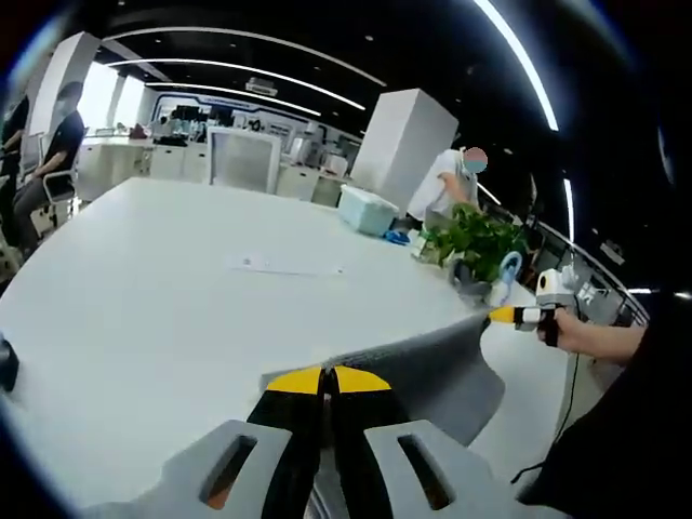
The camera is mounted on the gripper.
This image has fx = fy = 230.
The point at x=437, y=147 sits 312.2 centimeters from the camera.
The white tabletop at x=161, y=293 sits 25.2 centimeters from the camera.
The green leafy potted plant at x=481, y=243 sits 64.5 centimeters from the camera.
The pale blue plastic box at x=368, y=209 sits 80.2 centimeters from the camera.
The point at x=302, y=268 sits 45.9 centimeters from the camera.
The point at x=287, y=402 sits 7.4 centimeters from the camera.
